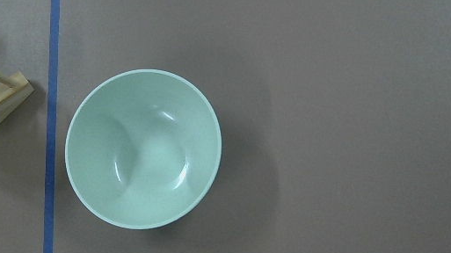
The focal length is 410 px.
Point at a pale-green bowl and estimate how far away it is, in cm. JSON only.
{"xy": [143, 145], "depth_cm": 39.1}
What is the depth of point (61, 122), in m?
0.417
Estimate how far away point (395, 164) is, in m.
0.356
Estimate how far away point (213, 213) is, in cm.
37.7
